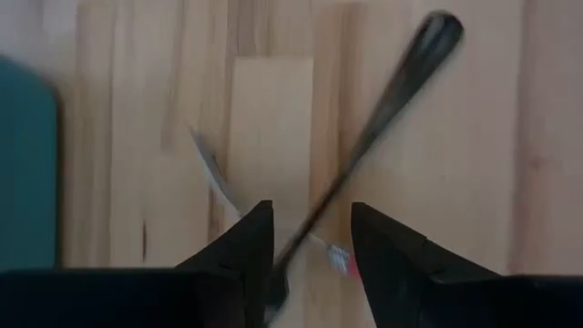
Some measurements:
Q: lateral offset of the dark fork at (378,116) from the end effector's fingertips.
Roughly 1.2 inches to the right.
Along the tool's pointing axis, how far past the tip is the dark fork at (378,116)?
1.6 inches.
